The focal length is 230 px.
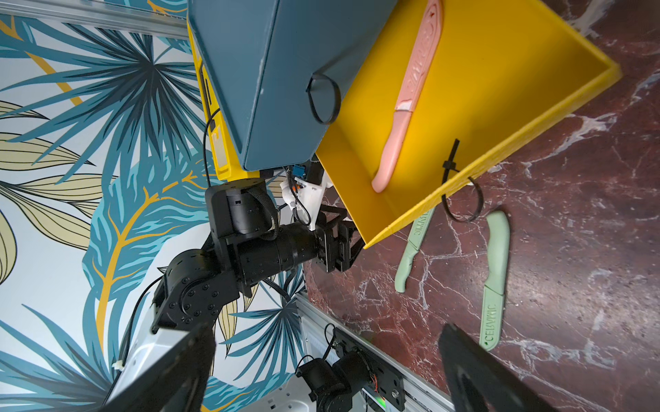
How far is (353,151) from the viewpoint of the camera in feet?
0.953

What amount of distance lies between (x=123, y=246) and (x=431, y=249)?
630mm

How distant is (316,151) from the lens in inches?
10.34

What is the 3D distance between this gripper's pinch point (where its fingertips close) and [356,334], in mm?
484

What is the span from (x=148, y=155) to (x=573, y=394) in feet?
2.572

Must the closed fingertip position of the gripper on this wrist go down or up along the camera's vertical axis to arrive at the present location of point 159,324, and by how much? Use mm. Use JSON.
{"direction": "down", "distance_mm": 67}

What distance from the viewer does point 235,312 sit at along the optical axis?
2.143 ft

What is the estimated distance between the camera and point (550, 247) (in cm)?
22.1

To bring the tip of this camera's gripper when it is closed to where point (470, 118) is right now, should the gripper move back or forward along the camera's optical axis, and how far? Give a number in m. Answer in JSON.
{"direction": "forward", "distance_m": 0.090}

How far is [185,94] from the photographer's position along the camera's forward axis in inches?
23.16

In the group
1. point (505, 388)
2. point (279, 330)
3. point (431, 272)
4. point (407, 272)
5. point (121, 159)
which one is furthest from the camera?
point (279, 330)

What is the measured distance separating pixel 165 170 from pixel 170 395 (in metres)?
0.611

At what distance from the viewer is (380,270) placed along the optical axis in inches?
16.44

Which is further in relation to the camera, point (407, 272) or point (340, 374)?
point (340, 374)

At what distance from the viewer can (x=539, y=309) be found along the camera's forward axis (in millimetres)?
237

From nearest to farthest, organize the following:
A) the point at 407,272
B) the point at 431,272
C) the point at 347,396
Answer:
the point at 431,272 → the point at 407,272 → the point at 347,396

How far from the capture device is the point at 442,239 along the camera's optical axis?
1.012 ft

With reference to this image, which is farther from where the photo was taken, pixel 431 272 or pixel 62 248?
pixel 62 248

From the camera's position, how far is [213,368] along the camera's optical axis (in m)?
0.621

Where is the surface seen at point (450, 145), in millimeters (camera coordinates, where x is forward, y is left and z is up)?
(201, -110, 46)

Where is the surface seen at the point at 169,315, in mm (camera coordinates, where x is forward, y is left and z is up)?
(237, 159, -108)

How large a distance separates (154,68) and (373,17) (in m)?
0.628

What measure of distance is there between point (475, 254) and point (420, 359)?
209mm

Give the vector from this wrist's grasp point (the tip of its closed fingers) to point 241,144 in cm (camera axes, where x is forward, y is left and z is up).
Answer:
(11.7, 7.7, 10.0)

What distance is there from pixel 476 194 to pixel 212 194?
11.71 inches

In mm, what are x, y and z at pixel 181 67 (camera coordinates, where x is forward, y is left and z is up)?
(585, 361, 319)

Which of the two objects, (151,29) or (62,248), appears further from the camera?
(151,29)
